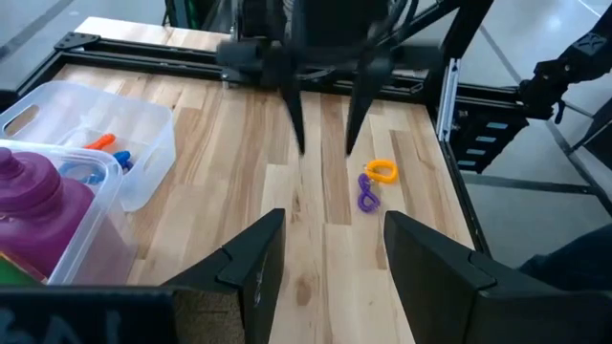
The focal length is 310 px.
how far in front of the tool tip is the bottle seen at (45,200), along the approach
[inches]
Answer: Close to 4.7 inches.
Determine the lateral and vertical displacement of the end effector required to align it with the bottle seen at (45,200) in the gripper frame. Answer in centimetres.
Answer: You'd move 21.4 centimetres left and 4.4 centimetres down.
